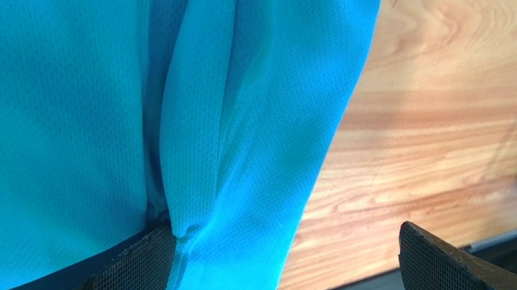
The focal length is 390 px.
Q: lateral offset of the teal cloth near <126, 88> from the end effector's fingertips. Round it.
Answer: 0.04 meters left.
